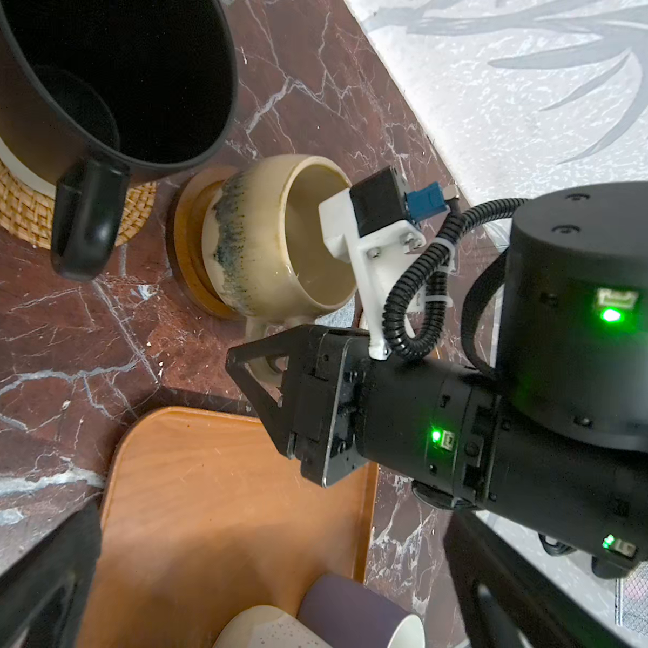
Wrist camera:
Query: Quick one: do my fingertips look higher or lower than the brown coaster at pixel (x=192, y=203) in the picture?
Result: Lower.
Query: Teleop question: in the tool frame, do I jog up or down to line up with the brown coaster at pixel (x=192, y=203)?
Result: Up.
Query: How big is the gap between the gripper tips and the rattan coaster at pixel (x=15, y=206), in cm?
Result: Approximately 19.4 cm.
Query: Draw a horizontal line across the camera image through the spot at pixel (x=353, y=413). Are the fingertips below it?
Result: Yes.
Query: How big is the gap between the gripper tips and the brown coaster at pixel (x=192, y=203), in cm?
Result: Approximately 21.1 cm.
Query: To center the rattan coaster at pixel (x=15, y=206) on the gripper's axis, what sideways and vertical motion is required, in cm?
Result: 13.0 cm to the left, 5.4 cm up.
